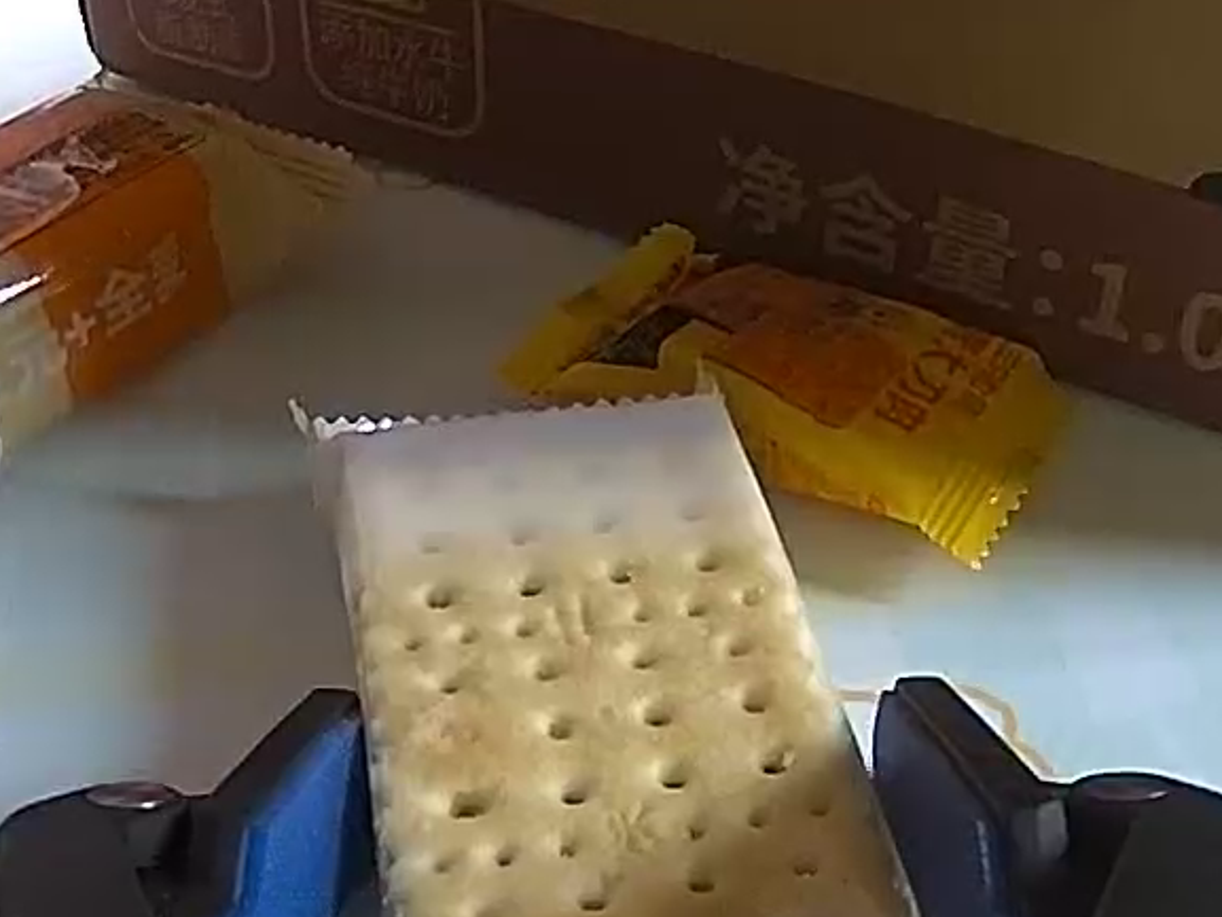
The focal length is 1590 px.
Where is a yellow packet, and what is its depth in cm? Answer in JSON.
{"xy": [869, 403], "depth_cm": 19.7}
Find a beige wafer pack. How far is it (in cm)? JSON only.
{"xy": [647, 901], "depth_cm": 11.8}
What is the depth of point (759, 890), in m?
0.12
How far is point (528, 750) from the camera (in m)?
0.13
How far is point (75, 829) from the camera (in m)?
0.09
